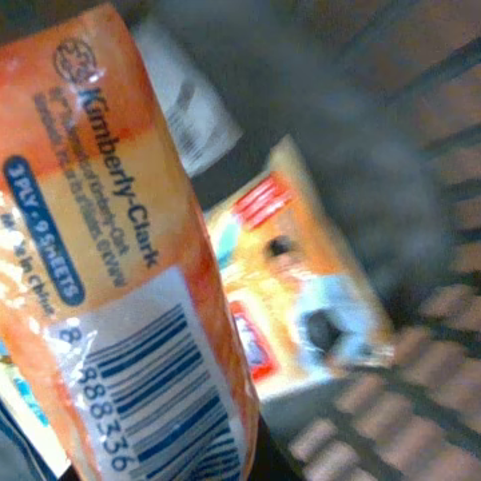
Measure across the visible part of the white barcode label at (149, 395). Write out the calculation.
Real size ~ 2.2 cm
Opposite edges: (84, 422), (218, 368)
Apparent size = sqrt((218 - 84)**2 + (422 - 368)**2) = 144 px
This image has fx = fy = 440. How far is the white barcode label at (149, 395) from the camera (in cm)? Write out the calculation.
Distance = focal length * real size / apparent size = 440 * 2.2 / 144 = 6.7 cm
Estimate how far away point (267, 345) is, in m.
0.23
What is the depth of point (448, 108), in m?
0.21
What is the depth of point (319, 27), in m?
0.23
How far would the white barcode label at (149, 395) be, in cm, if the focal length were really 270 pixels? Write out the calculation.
Distance = focal length * real size / apparent size = 270 * 2.2 / 144 = 4.1 cm
